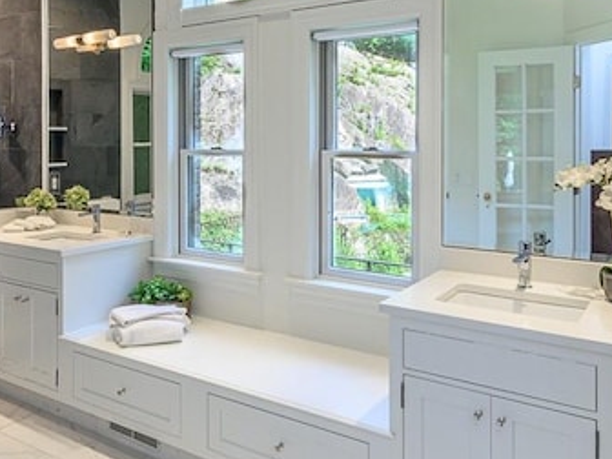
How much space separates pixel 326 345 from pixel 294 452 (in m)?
0.68

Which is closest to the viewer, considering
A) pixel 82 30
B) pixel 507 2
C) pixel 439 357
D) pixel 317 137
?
pixel 439 357

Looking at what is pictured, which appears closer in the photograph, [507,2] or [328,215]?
[507,2]

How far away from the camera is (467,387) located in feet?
6.26

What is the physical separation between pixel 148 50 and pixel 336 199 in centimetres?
142

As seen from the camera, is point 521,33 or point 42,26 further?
point 42,26

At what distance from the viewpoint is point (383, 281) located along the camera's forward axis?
111 inches

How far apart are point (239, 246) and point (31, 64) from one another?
6.45ft

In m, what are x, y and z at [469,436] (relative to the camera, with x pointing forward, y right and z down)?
(1.92, 0.50, 0.64)

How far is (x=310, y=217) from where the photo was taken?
287cm

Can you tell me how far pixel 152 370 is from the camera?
2.62 m

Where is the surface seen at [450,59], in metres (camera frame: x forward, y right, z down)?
(2.45, 0.59, -0.70)

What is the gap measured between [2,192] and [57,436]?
1.92 meters

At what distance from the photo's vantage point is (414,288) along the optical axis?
7.42 feet

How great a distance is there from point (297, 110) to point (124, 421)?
164 cm

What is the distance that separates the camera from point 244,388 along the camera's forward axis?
237cm

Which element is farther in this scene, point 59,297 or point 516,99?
point 59,297

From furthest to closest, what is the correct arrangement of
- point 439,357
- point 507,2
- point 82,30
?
point 82,30, point 507,2, point 439,357

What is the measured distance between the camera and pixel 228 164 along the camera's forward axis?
10.6 ft

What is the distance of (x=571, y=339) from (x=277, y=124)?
5.52 feet

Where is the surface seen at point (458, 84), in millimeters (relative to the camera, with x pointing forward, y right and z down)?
(2450, 622, -597)

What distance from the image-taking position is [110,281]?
320 centimetres

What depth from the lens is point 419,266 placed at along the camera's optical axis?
2622 millimetres
